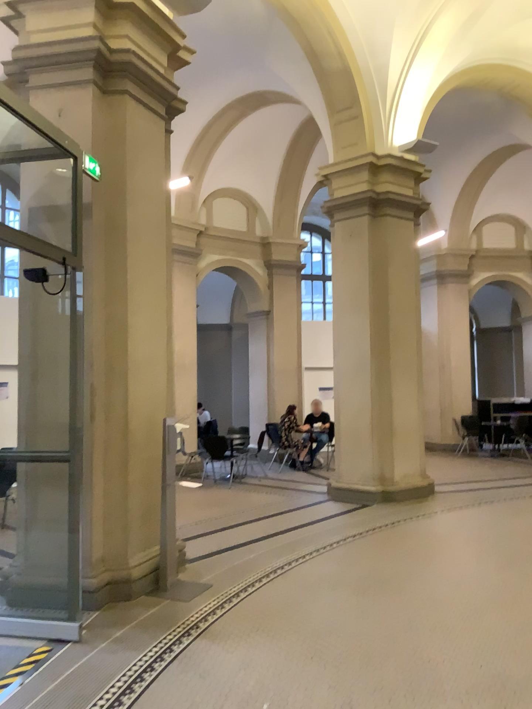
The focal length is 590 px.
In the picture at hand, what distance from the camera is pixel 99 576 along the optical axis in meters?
4.40

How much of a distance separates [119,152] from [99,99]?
0.41 metres

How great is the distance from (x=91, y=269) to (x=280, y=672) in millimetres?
3077

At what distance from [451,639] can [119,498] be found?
259cm

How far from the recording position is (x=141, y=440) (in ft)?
15.8

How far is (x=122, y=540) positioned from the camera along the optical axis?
4.61 meters

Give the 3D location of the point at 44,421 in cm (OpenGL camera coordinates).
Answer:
(-169, -52, -450)

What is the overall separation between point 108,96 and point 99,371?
2.18m

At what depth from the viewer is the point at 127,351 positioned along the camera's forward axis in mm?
4789

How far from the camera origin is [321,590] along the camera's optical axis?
177 inches

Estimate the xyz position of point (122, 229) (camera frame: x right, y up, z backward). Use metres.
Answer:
(-1.18, 1.00, -4.82)

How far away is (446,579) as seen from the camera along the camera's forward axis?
4.67 m

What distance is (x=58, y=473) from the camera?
4480 mm

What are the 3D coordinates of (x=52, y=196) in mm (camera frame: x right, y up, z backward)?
(-1645, 1195, -4539)

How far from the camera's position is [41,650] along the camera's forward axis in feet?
11.8

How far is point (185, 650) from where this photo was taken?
355cm

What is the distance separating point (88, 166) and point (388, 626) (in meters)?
3.88
